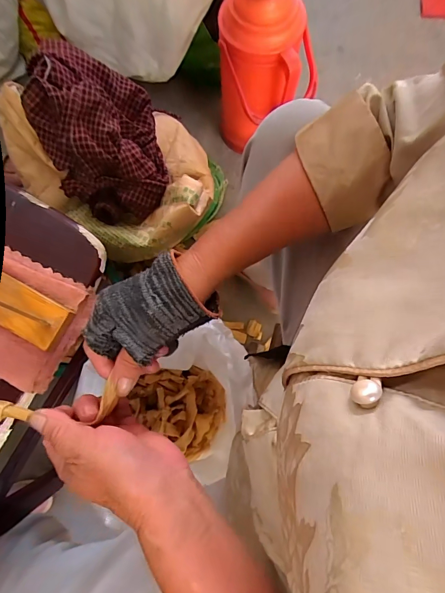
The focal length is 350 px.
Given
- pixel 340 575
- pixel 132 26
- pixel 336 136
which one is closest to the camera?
pixel 340 575

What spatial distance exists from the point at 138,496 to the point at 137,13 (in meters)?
0.81

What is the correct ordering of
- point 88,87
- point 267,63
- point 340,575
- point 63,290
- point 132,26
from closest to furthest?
point 340,575 → point 63,290 → point 88,87 → point 267,63 → point 132,26

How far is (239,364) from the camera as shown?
0.52 meters

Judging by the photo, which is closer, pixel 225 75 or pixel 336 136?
pixel 336 136

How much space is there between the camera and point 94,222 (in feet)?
2.13

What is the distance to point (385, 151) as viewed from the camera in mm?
268

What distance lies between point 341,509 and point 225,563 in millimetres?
155

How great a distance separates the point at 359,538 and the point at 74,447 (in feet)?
0.65

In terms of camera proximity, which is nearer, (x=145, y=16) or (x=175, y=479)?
(x=175, y=479)

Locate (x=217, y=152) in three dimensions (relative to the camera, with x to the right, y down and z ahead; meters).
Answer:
(-0.013, -0.368, 0.898)

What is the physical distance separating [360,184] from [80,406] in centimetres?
28.7

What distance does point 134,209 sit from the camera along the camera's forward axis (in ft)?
2.06

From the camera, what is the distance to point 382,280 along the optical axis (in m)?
0.17

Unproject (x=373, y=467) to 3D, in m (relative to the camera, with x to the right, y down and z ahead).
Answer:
(0.050, 0.057, 0.117)

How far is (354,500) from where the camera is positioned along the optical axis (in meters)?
0.12

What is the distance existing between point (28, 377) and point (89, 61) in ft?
1.71

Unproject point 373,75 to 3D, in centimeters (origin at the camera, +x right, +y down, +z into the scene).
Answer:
(43.3, -63.4, 101.0)

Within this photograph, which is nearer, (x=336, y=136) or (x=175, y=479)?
(x=175, y=479)

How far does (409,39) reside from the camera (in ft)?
3.25

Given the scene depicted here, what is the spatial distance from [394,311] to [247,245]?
6.11 inches

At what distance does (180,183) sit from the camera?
1.875 ft

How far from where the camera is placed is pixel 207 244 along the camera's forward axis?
286mm
